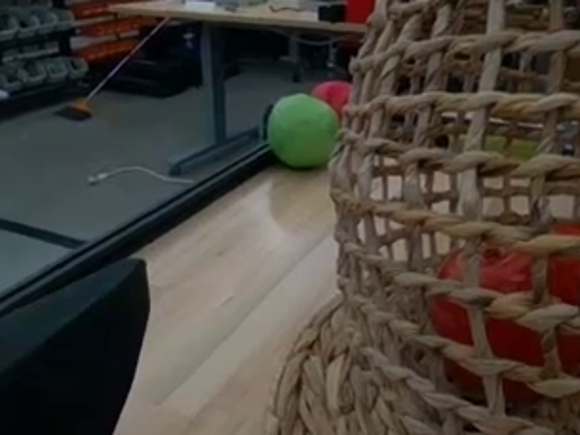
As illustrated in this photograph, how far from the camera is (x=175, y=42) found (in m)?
3.990

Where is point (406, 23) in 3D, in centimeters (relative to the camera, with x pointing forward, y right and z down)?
(19.7, 3.8, -6.4)

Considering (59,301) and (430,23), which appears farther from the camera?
(430,23)

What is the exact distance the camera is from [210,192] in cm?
57.6

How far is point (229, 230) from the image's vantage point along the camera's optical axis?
52.1 cm

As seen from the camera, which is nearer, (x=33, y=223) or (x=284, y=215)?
(x=284, y=215)

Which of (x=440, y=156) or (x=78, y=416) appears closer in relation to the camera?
(x=78, y=416)

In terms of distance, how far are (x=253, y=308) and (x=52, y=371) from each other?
1.122ft

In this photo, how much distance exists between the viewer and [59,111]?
3610 mm

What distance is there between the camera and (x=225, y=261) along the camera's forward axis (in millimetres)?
474

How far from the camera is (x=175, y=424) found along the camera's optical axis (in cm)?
32.3

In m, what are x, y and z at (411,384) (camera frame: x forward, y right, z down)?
(0.195, 0.038, 0.052)

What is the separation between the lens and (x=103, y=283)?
9.4 centimetres

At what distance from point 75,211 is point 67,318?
8.092 ft

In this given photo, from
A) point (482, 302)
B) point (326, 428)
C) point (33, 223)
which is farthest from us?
point (33, 223)

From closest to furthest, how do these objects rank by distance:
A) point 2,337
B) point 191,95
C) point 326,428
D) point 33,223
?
point 2,337 → point 326,428 → point 33,223 → point 191,95

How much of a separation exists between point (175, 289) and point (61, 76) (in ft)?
11.862

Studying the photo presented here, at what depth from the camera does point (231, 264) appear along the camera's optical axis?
0.468 metres

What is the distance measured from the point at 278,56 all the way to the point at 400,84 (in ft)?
14.303

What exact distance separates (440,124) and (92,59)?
4008 mm

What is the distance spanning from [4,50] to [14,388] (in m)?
3.842

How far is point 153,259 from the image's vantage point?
1.631 feet

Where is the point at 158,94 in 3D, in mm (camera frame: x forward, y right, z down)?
(3883, -821, -781)
